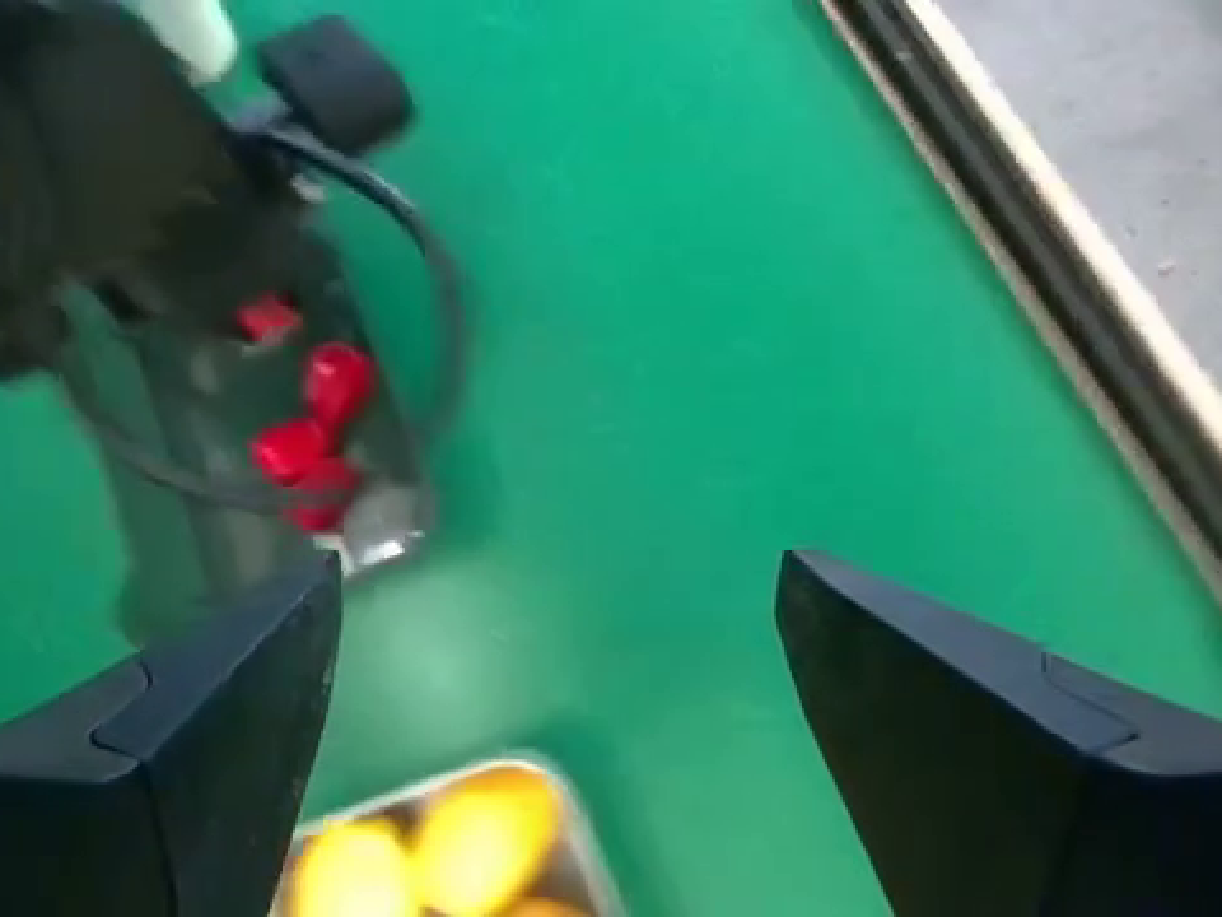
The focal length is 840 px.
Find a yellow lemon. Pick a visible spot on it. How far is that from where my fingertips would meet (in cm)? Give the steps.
Where the fingertips would meet: pixel (586, 597), depth ≈ 10.9 cm
Yellow lemon: pixel (487, 831), depth ≈ 31.9 cm
Forward = object depth − fingertip depth = 31.9 − 10.9 = 21.0 cm
Right of the fingertips ≈ -1.8 cm
Down from the fingertips ≈ 12.6 cm
Straight-line distance = √(forward² + right² + down²) = √(21.0² + (-1.8)² + 12.6²) = 24.6 cm
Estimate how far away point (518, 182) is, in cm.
42.4
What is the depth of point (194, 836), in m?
0.066
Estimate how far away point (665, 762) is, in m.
0.367
